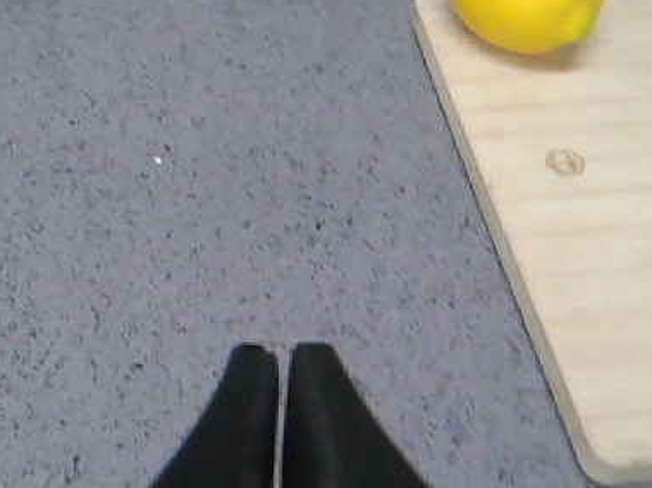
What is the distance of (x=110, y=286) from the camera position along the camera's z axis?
365 mm

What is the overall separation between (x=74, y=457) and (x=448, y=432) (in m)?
0.138

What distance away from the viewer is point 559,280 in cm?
35.3

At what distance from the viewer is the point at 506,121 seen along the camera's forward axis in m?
0.411

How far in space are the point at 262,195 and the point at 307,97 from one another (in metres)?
0.074

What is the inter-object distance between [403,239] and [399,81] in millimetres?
111

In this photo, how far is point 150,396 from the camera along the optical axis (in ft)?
1.093

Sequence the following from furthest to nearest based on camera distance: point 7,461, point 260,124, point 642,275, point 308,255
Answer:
point 260,124, point 308,255, point 642,275, point 7,461

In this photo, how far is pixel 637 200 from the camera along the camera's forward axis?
1.250ft

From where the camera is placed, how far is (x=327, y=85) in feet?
1.486

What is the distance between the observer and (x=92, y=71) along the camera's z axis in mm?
455

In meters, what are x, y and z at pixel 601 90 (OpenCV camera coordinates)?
(0.137, -0.077, 0.427)

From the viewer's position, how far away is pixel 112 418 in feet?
1.072

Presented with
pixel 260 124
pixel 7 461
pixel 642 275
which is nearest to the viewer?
pixel 7 461

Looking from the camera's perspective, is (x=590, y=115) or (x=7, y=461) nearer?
(x=7, y=461)

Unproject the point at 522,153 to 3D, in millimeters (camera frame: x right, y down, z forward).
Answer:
(91, -42, 398)

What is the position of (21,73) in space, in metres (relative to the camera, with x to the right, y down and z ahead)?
(-0.167, -0.093, 0.452)

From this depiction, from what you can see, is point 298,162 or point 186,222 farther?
point 298,162

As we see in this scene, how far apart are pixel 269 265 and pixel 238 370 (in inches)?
10.53

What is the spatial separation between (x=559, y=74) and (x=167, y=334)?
0.776ft

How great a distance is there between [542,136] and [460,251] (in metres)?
0.072

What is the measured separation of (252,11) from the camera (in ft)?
1.618

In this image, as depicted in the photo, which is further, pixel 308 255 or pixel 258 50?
pixel 258 50
